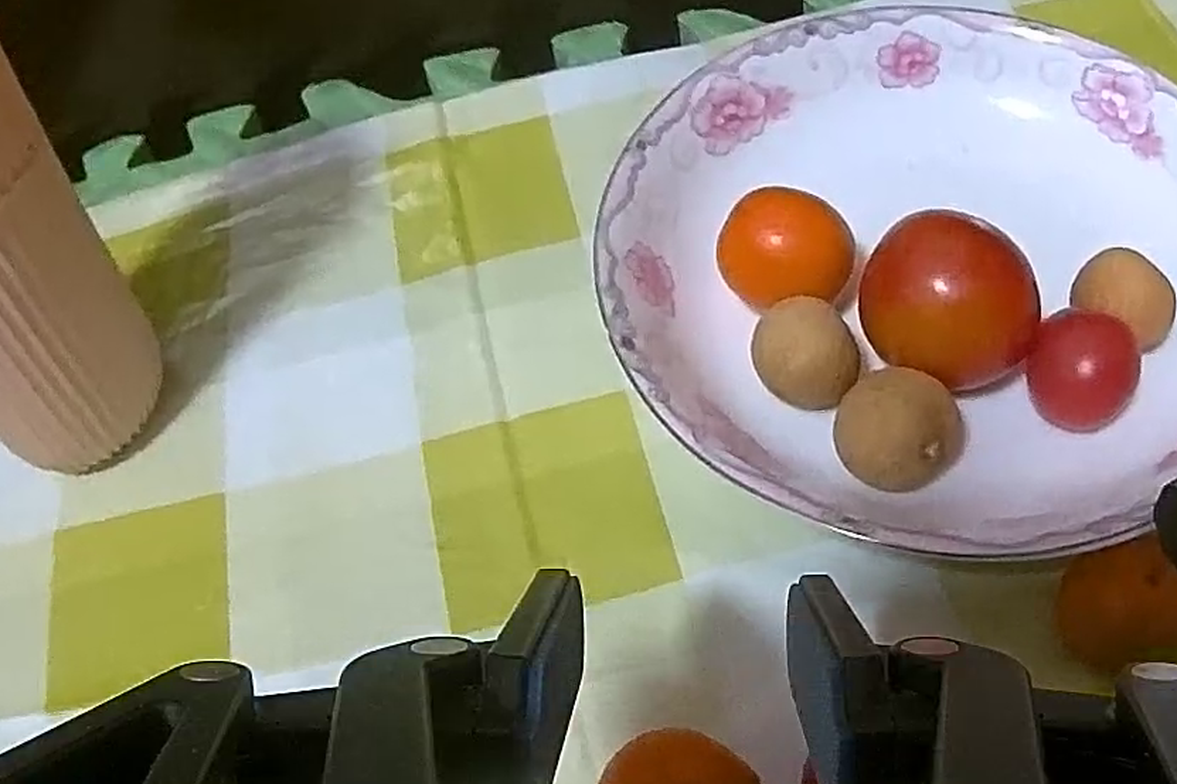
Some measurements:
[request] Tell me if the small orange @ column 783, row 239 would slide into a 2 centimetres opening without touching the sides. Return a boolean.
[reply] False
